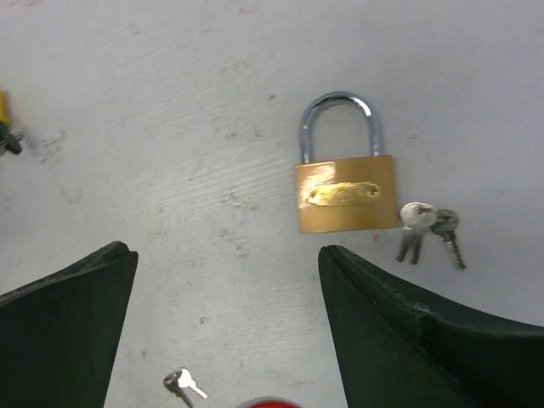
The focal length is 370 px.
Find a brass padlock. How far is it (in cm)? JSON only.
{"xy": [346, 187], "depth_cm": 25.6}
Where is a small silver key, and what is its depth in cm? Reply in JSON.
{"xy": [445, 224], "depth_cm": 25.4}
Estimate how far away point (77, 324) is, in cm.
9.6
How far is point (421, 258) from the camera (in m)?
0.26
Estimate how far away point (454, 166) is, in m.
0.25
